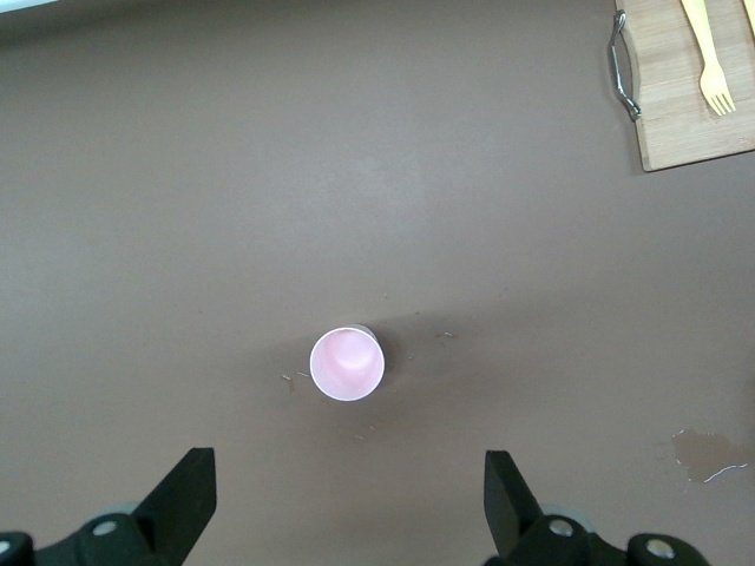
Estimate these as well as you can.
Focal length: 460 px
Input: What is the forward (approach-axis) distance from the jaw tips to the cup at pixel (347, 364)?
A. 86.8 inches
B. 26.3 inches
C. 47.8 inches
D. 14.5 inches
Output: D. 14.5 inches
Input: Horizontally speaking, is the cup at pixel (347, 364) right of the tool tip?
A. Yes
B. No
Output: B. No
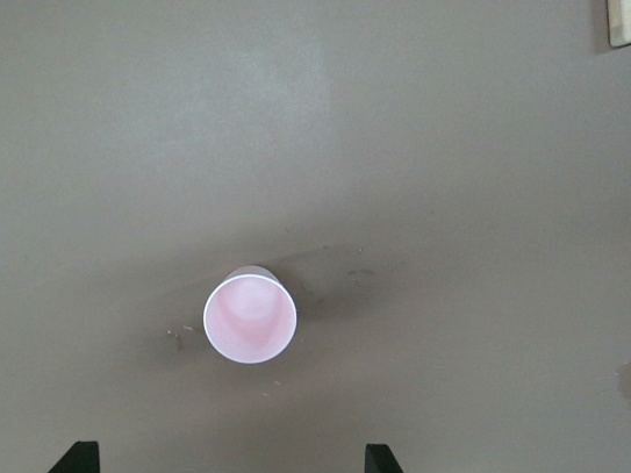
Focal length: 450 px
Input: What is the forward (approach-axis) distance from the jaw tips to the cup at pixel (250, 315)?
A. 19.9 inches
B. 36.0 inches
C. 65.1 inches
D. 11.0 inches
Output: D. 11.0 inches
